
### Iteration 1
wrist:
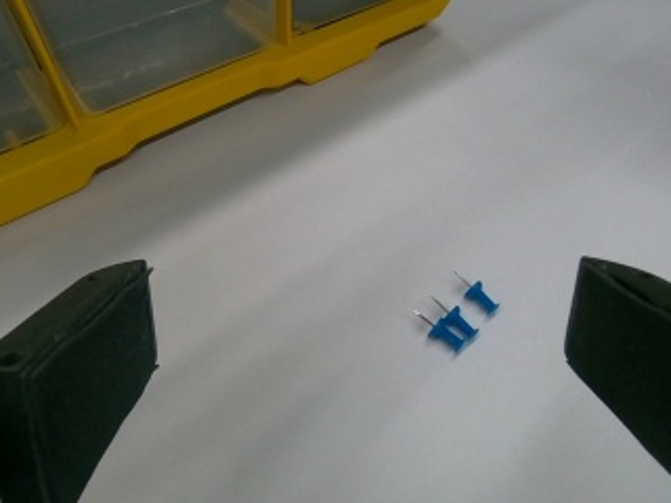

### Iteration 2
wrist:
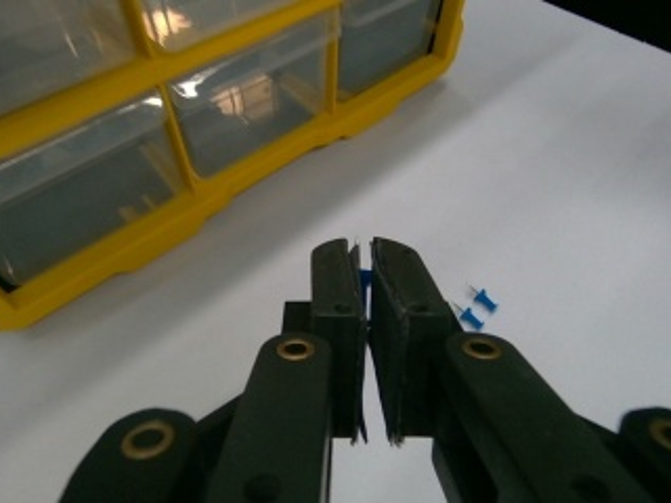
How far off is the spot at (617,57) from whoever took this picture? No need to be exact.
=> 17 inches
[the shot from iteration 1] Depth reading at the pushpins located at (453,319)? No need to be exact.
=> 7 inches
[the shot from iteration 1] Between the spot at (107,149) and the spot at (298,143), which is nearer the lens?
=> the spot at (107,149)
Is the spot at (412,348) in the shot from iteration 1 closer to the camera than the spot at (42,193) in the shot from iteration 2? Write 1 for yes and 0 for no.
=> 1
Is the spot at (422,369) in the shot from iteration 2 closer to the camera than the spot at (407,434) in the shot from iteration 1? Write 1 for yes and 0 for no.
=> 1
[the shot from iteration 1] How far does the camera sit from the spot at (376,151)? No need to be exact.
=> 10 inches
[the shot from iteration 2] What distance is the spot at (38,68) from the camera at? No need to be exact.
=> 7 inches
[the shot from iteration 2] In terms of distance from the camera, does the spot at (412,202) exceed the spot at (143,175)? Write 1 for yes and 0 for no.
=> 1
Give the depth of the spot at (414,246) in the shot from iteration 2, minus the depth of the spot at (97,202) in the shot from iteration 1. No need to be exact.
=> 4 inches
